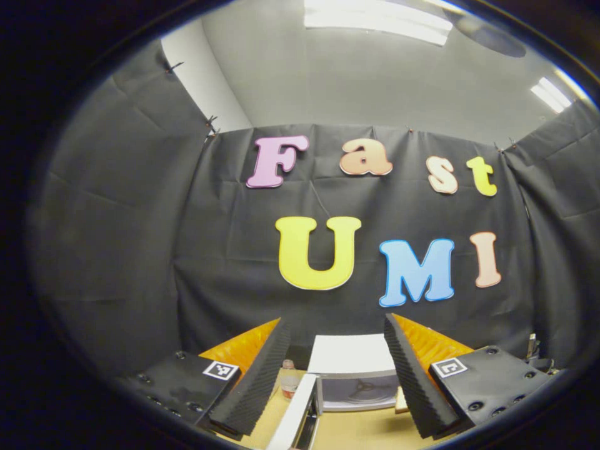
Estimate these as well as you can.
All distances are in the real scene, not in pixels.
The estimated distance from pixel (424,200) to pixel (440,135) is 605 mm.
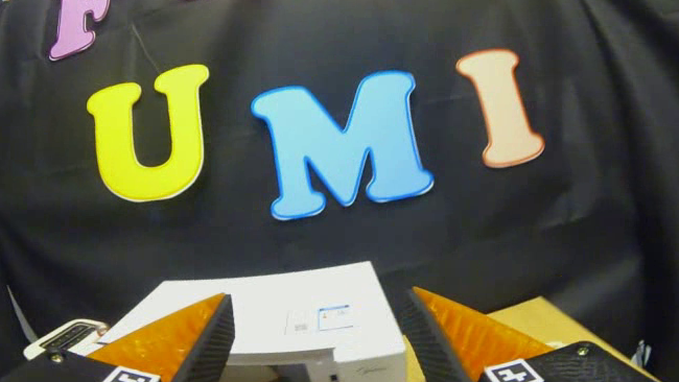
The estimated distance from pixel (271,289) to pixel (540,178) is 655 mm.
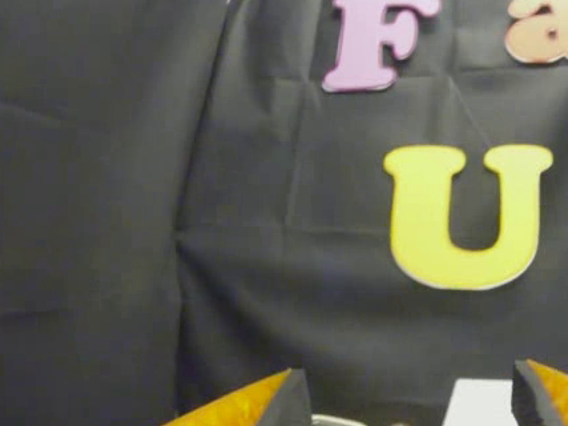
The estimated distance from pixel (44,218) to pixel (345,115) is 717 mm.
